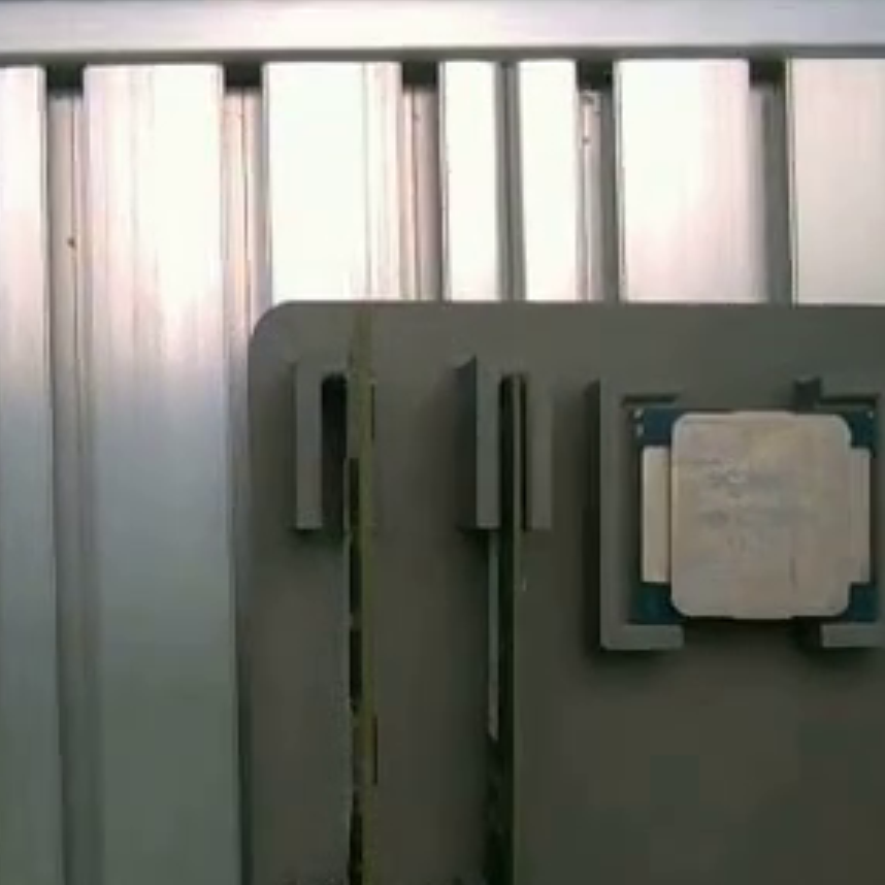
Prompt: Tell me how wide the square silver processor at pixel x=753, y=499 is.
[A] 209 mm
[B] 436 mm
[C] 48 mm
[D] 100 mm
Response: [C]

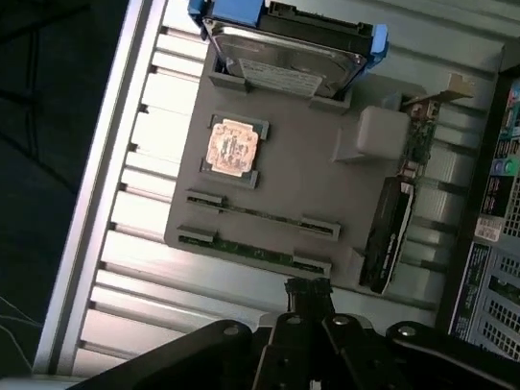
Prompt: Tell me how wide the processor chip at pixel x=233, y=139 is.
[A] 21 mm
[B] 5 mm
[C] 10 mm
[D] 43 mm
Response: [D]

